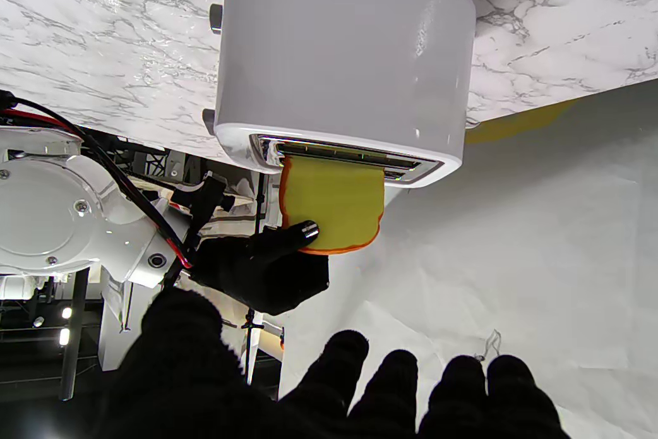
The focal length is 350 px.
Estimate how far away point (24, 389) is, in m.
4.35
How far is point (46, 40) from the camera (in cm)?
45.4
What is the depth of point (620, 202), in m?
0.57
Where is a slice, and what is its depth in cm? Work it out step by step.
Pixel: (334, 205)
Endpoints: (280, 201), (382, 214)
Size in the image = sqrt((382 - 280)^2 + (214 - 201)^2) = 103 px
Real size: about 10.3 cm
Distance from the camera = focal length * real size / size in the image = 350 * 10.3 / 103 = 35.0 cm
